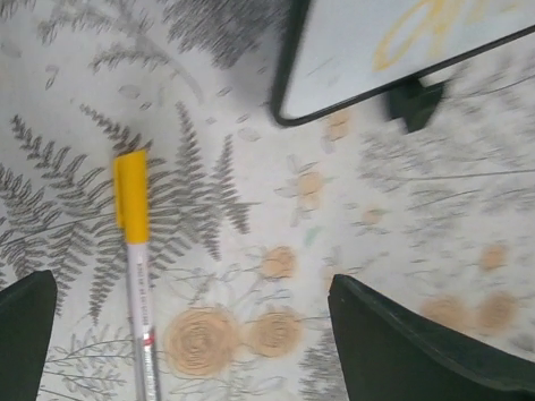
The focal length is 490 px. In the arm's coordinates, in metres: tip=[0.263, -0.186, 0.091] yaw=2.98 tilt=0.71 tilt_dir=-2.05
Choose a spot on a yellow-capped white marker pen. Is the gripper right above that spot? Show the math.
Yellow-capped white marker pen: pixel (136, 286)
Going straight down, the gripper lands at: (151, 229)
Error right in the image ~ -0.007 m
Error up in the image ~ -0.025 m
Image right, in the arm's axes = (cos(yaw), sin(yaw)) = (cos(2.98), sin(2.98)) = (-0.987, 0.161)
Image up, in the arm's axes = (-sin(yaw), cos(yaw)) = (-0.161, -0.987)
Move = error right * image right + error up * image up = -0.007 * (-0.987, 0.161) + (-0.025) * (-0.161, -0.987) = (0.011, 0.024) m
New position = tip + move = (0.263, -0.186) + (0.011, 0.024) = (0.274, -0.162) m
Distance to move = sqrt(0.011**2 + 0.024**2) = 0.026 m
Lined up (within 0.02 m)? 0.026 >= 0.02, so no
